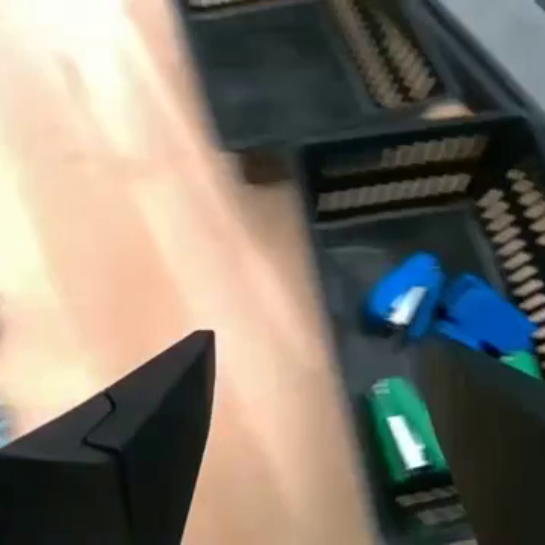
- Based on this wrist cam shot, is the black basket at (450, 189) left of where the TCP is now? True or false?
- False
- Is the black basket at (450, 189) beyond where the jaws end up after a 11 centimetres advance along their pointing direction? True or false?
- True
